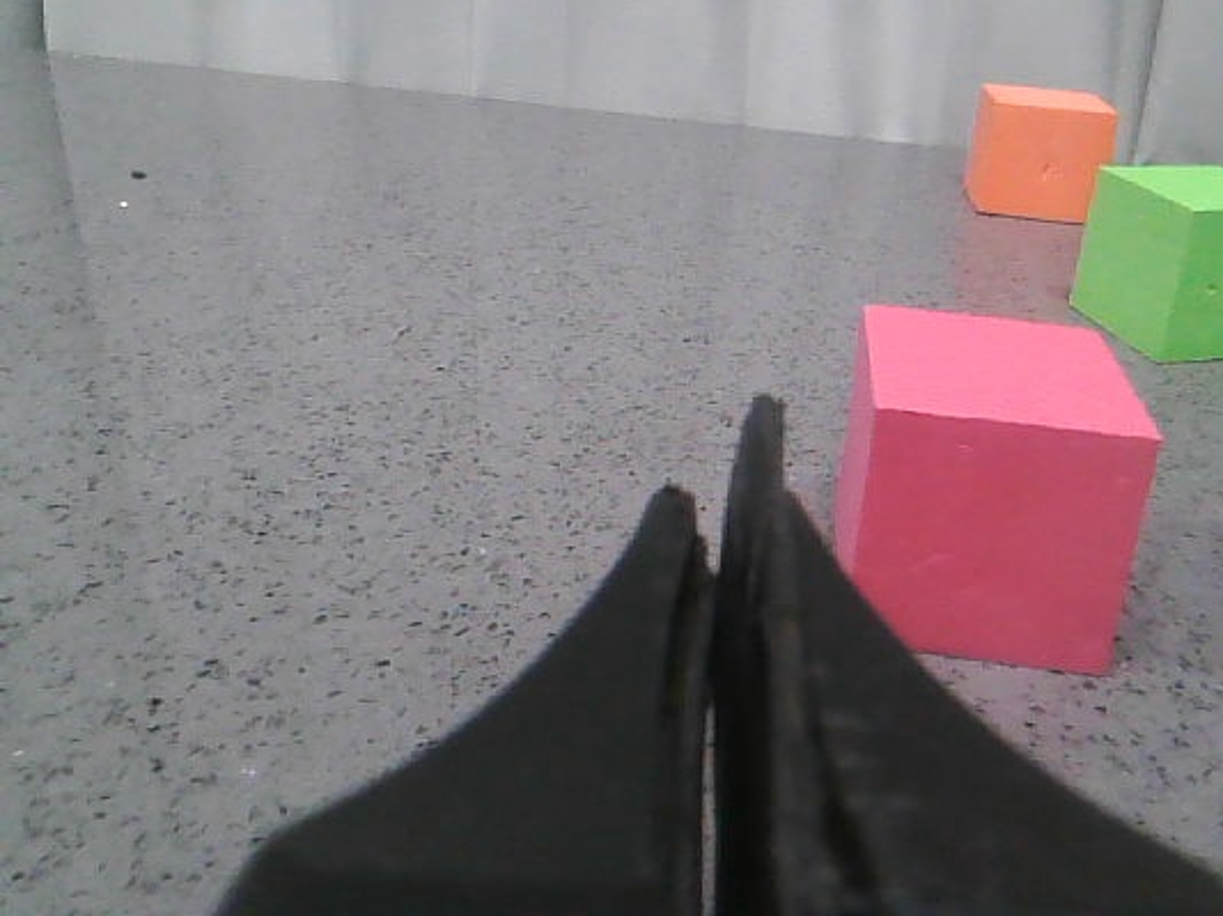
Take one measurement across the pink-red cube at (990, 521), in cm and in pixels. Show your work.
Actual size ≈ 8.3 cm
Edge pixels: (971, 657), (1019, 320)
Size in the image = sqrt((1019 - 971)^2 + (657 - 320)^2) = 340 px
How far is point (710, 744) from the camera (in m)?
0.110
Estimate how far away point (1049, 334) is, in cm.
28.4
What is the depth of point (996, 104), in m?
0.590
